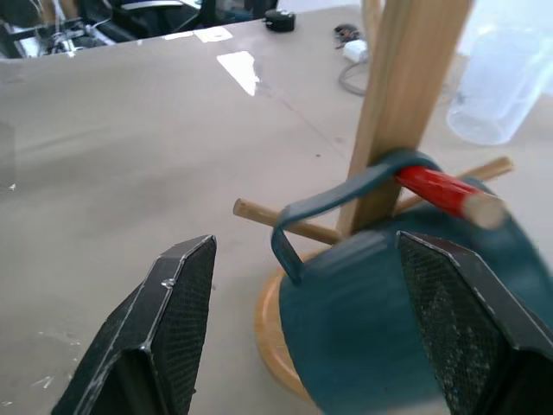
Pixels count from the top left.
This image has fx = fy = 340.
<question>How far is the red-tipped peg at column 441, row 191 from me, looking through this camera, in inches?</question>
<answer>4.8 in, roughly.</answer>
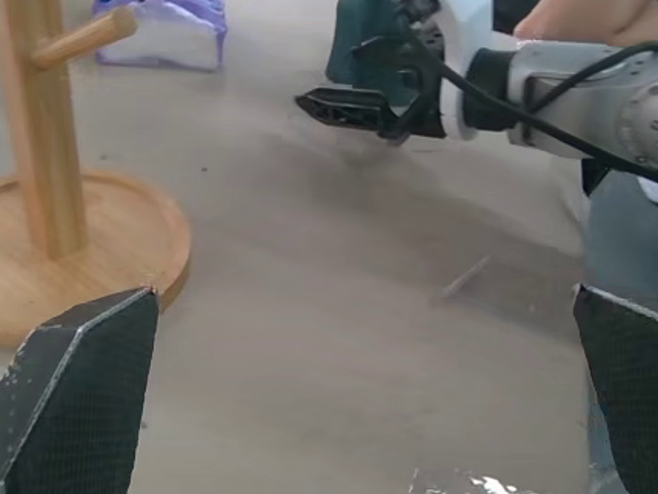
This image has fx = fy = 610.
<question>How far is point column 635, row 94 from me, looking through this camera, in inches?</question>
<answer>12.5 in, roughly.</answer>
